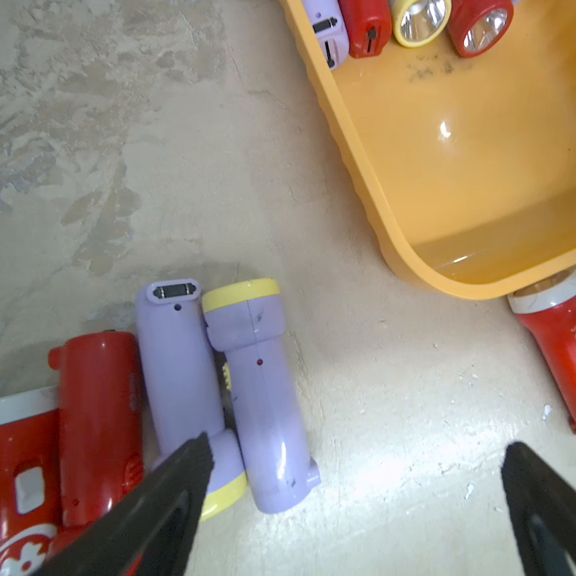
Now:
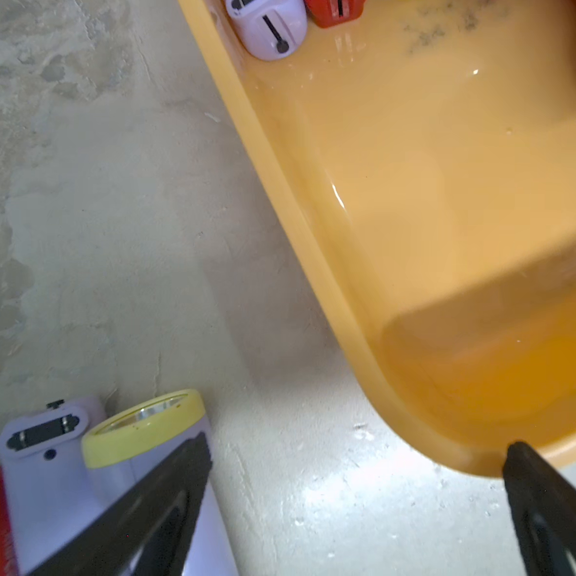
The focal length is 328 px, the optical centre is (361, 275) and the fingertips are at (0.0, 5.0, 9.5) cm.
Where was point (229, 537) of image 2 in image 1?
[292, 391]
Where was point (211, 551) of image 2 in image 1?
[282, 393]
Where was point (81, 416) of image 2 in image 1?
[197, 286]
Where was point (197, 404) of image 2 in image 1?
[276, 286]
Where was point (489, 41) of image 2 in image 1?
[460, 82]
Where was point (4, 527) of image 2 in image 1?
[130, 367]
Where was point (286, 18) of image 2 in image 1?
[338, 45]
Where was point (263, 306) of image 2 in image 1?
[315, 233]
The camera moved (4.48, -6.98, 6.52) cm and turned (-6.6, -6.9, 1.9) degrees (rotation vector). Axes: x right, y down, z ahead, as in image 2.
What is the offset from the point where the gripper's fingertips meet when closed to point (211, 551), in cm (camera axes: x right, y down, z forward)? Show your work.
Same point in image 1: (282, 393)
Lens distortion: small
With the camera's turn undone = (282, 393) rotated by (6.6, 6.9, -1.9) degrees = (328, 352)
Disparity in y = 352 - 551 = -199 px
Pixels from centre = 352 - 275 = 77 px
Depth = (focal length · move down - pixels from centre · move ahead) / disparity = (328 · (-6.98) - 77 · 6.52) / (-199) = (-2289.44 - 502.04) / (-199) = -2791.48 / (-199) = 14.0 cm
Right of the camera ≈ -6.4 cm
Down from the camera ≈ 11.1 cm
From the fingertips = (right, down, depth) - fingertips = (-6.4, 11.1, 14.0) - (0.0, 5.0, 9.5) = (-6.4, 6.1, 4.5) cm
Between the fingers? no
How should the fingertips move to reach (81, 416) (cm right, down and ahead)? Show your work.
Same point in image 1: (197, 286)
Lens distortion: small
With the camera's turn undone = (197, 286) rotated by (6.6, 6.9, -1.9) degrees = (243, 253)
Disparity in y = 253 - 416 = -163 px
Pixels from centre = 253 - 275 = -22 px
Depth = (focal length · move down - pixels from centre · move ahead) / disparity = (328 · (-6.98) - (-22) · 6.52) / (-163) = (-2289.44 - (-143.44)) / (-163) = -2146 / (-163) = 13.2 cm
Right of the camera ≈ -11.3 cm
Down from the camera ≈ 5.3 cm
From the fingertips = (right, down, depth) - fingertips = (-11.3, 5.3, 13.2) - (0.0, 5.0, 9.5) = (-11.3, 0.3, 3.7) cm
Between the fingers? no
